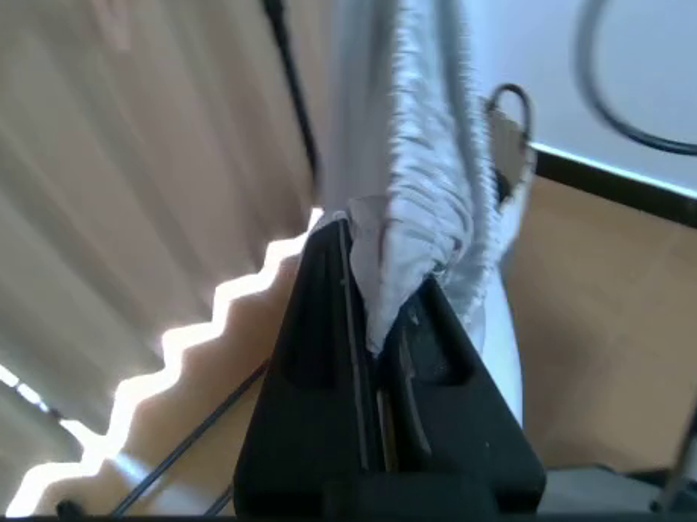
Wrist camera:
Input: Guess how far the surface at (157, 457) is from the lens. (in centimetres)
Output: 105.6cm
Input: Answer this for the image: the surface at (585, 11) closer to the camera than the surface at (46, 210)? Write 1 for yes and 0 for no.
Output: 0
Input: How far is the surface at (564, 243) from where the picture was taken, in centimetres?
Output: 128.1cm
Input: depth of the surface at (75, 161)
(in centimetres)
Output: 80.7cm
